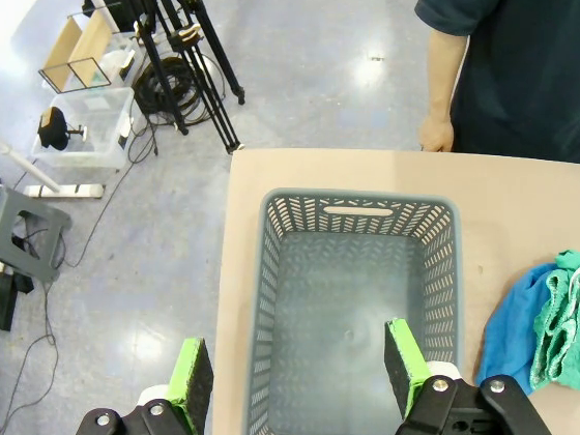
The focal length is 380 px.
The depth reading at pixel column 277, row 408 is 0.45 meters.
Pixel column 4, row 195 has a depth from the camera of 1.16 meters.
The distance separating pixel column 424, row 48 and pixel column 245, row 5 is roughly 1.02 meters.
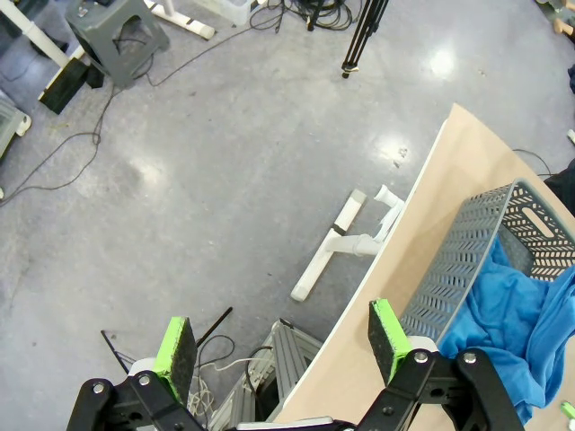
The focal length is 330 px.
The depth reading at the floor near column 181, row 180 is 1.29 meters.
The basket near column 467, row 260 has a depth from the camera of 0.36 meters.
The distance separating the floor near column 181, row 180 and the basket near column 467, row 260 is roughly 1.16 meters.
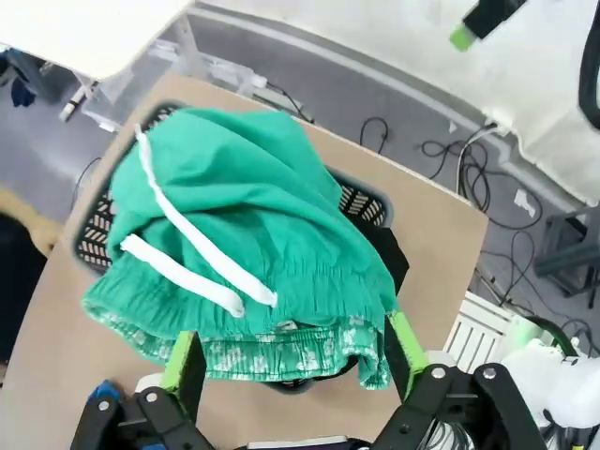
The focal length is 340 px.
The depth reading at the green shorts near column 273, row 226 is 0.23 meters.
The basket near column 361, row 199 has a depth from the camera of 0.36 meters.
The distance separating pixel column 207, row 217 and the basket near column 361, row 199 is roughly 0.19 meters.
